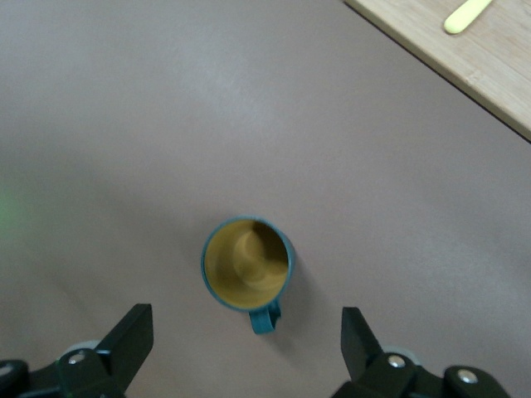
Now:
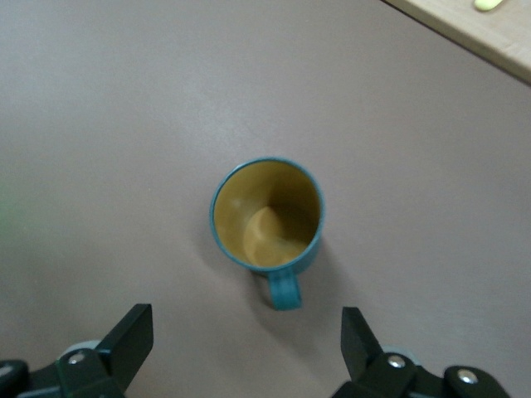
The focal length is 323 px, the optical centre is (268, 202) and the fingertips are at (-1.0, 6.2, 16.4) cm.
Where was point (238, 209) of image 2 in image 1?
[226, 243]
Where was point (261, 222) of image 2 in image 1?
[247, 244]
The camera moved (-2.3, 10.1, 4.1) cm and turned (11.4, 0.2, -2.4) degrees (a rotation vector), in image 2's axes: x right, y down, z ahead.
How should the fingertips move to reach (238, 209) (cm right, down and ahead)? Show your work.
Match in image 1: (226, 243)
Lens distortion: small
Corrected for the turn = (226, 243) rotated by (-11.4, -0.2, 2.4) degrees = (220, 309)
Shift in y = 309 - 209 = 100 px
Pixels from centre = 309 - 202 = 107 px
Depth = (focal length × move down - pixels from centre × move ahead) / shift = (323 × 10.1 - 107 × 4.1) / 100 = (3262.3 - 438.7) / 100 = 2823.6 / 100 = 28.2 cm
Right of the camera = (x - centre x) × depth / focal length = (238 - 268) × 28.2 / 323 = -2.6 cm
Down from the camera = (y - centre y) × depth / focal length = (209 - 202) × 28.2 / 323 = 0.6 cm
Offset = (right, down, depth) - fingertips = (-2.6, 0.6, 28.2) - (-1.0, 6.2, 16.4) = (-1.6, -5.6, 11.8) cm
Between the fingers? no
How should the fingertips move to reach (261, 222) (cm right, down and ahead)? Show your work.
Match in image 1: (247, 244)
Lens distortion: small
Corrected for the turn = (247, 244) rotated by (-11.4, -0.2, 2.4) degrees = (242, 311)
Shift in y = 311 - 222 = 89 px
Pixels from centre = 311 - 202 = 109 px
Depth = (focal length × move down - pixels from centre × move ahead) / shift = (323 × 10.1 - 109 × 4.1) / 89 = (3262.3 - 446.9) / 89 = 2815.4 / 89 = 31.6 cm
Right of the camera = (x - centre x) × depth / focal length = (261 - 268) × 31.6 / 323 = -0.7 cm
Down from the camera = (y - centre y) × depth / focal length = (222 - 202) × 31.6 / 323 = 2.0 cm
Offset = (right, down, depth) - fingertips = (-0.7, 2.0, 31.6) - (-1.0, 6.2, 16.4) = (0.3, -4.2, 15.2) cm
Between the fingers? no
